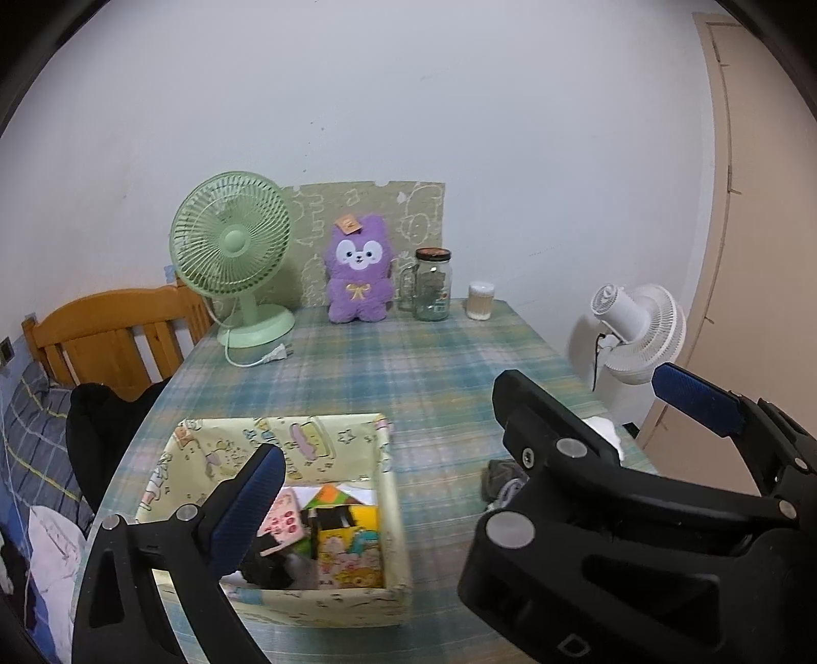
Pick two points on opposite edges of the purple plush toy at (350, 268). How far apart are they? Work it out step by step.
True span ≈ 12.7 cm
Edges: (327, 269), (389, 267)
Apparent span = √((389 - 327)² + (269 - 267)²) = 62 px
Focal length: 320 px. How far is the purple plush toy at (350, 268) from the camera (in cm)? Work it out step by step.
Distance = focal length · true span / apparent span = 320 · 12.7 / 62 = 65.5 cm
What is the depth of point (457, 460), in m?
0.341
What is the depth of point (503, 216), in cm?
67.7
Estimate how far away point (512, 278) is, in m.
0.764
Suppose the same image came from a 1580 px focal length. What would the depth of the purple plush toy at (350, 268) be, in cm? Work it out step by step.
Distance = focal length · true span / apparent span = 1580 · 12.7 / 62 = 323.6 cm
